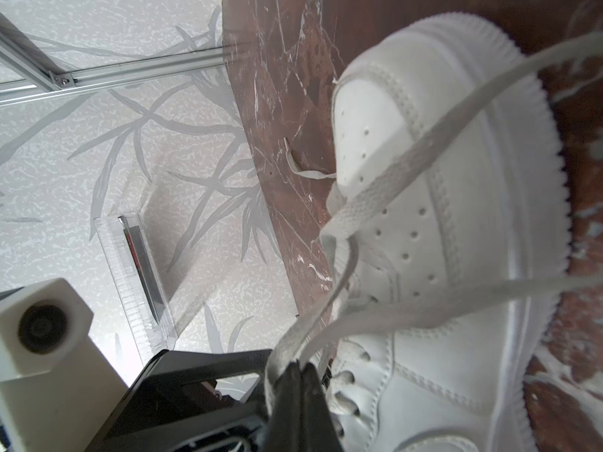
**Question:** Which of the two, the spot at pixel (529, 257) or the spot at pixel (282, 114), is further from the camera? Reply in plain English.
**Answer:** That's the spot at pixel (282, 114).

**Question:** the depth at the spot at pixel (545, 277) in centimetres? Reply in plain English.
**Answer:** 8.7 cm, roughly.

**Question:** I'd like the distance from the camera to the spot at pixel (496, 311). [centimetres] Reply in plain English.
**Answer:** Looks like 8.5 cm.

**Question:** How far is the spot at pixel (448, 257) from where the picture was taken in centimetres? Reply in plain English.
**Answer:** Close to 7.9 cm.

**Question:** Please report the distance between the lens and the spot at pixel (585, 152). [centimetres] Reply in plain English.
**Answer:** Approximately 8.1 cm.

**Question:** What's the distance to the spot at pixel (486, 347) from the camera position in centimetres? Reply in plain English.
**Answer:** Approximately 8.8 cm.

